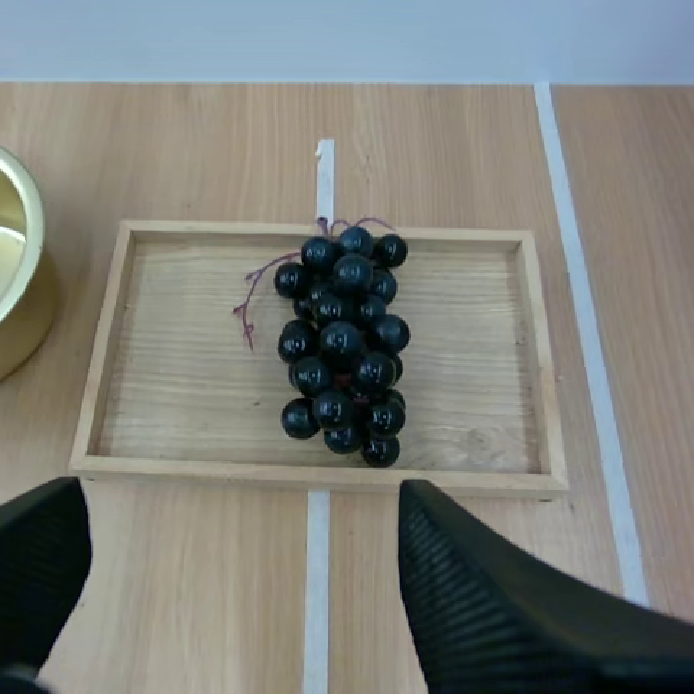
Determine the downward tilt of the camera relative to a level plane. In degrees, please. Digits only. 67
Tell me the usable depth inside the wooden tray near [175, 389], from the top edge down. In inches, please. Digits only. 0.6
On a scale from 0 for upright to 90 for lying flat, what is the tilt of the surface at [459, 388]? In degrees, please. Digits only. 90
